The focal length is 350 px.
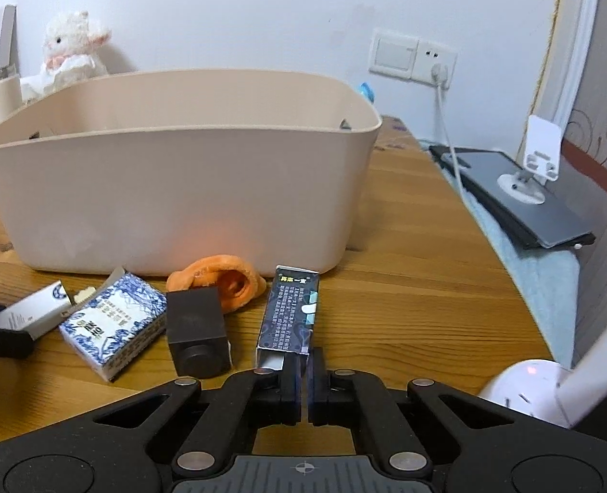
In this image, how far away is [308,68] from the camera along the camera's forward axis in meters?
0.643

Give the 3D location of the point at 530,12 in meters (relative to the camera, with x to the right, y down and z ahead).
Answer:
(0.480, -0.514, 0.533)

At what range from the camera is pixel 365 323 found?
0.791 ft

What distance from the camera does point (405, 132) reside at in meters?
0.613

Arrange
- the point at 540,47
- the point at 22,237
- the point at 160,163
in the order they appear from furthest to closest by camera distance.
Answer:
1. the point at 540,47
2. the point at 22,237
3. the point at 160,163

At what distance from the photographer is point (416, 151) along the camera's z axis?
53.7cm

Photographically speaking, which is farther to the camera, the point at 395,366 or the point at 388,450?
the point at 395,366

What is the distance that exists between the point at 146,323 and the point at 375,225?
0.229 metres

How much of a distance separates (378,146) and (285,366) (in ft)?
1.544

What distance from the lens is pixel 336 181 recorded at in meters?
0.209

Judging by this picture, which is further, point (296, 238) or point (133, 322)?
point (296, 238)

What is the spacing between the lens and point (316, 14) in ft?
1.895

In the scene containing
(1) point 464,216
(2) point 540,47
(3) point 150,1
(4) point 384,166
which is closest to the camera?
(1) point 464,216

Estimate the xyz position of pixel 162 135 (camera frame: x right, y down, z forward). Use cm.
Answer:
(-7.3, -5.9, 17.3)

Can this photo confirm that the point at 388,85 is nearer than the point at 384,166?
No

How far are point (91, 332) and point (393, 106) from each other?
687 millimetres

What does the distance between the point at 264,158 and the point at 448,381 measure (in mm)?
176

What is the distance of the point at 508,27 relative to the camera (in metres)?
0.565

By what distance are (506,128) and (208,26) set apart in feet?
2.210

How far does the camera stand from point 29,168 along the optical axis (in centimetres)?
17.3

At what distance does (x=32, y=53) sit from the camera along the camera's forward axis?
552 mm

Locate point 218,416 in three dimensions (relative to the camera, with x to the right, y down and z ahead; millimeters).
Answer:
(-19, 37, 71)

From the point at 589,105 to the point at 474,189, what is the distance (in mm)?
375
